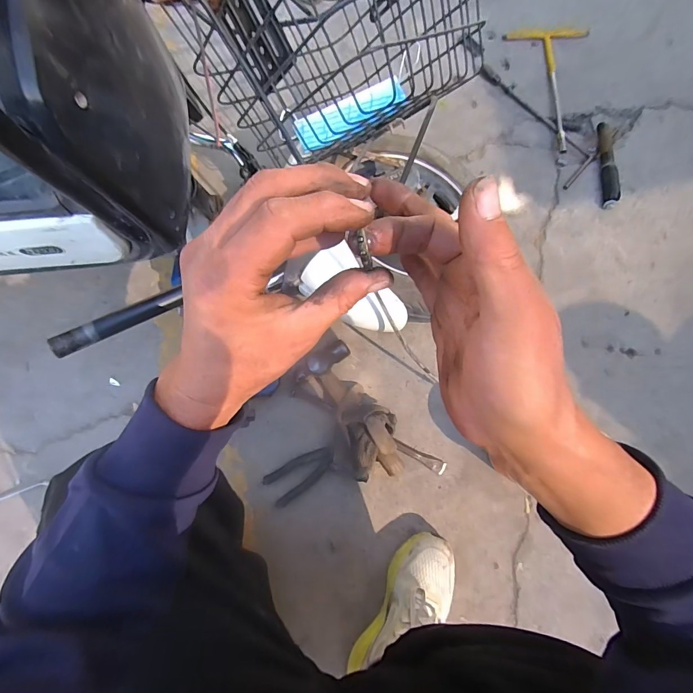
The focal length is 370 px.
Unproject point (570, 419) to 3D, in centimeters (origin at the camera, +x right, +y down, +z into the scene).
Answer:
(10.5, 3.4, 17.2)

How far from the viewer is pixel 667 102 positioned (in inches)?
28.94

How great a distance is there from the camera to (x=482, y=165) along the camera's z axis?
739 mm

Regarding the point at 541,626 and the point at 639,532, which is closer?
the point at 639,532

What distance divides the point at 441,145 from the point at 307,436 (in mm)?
640

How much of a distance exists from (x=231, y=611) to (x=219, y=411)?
26.1 centimetres

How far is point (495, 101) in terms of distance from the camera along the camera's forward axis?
29.42 inches

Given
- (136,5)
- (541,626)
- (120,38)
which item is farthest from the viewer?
(541,626)

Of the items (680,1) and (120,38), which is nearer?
(120,38)

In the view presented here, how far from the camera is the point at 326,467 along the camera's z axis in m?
0.651

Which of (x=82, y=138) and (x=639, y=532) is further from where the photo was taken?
(x=82, y=138)

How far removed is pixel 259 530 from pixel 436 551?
30.0 cm

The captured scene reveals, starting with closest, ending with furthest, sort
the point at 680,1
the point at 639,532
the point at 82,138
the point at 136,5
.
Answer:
the point at 639,532
the point at 82,138
the point at 136,5
the point at 680,1

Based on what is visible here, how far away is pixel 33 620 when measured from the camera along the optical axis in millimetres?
222

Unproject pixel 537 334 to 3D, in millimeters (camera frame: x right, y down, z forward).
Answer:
(76, -5, 146)

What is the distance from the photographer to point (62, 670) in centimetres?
20.4

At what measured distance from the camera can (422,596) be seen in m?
0.562

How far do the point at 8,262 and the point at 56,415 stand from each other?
16.58 inches

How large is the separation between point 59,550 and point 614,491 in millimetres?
321

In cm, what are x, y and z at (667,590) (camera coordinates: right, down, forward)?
(18.7, 14.2, 21.4)

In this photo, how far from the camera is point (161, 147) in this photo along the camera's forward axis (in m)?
0.378

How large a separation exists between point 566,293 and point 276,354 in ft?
2.246

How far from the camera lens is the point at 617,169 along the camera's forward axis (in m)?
0.720
